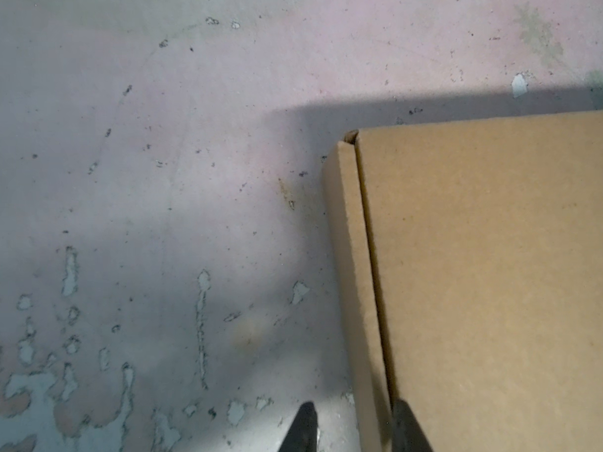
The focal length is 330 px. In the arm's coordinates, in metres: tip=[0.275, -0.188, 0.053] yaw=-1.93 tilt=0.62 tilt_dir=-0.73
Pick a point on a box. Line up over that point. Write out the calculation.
Box: pixel (577, 298)
Where the gripper would land: (319, 367)
Gap right in the picture ≈ 0.088 m
Gap up in the picture ≈ 0.027 m
Picture right, in the arm's axes = (cos(yaw), sin(yaw)) = (cos(-1.93), sin(-1.93)) = (-0.352, -0.936)
Picture up, in the arm's axes = (-sin(yaw), cos(yaw)) = (0.936, -0.352)
Move = gap right × picture right + gap up × picture up = 0.088 × (-0.352, -0.936) + 0.027 × (0.936, -0.352) = (-0.006, -0.092) m
Target = tip + move = (0.275, -0.188) + (-0.006, -0.092) = (0.269, -0.280) m
Distance to move = √((-0.006)² + (-0.092)²) = 0.092 m
Already lined up (within 0.02 m)? 0.092 ≥ 0.02, so no
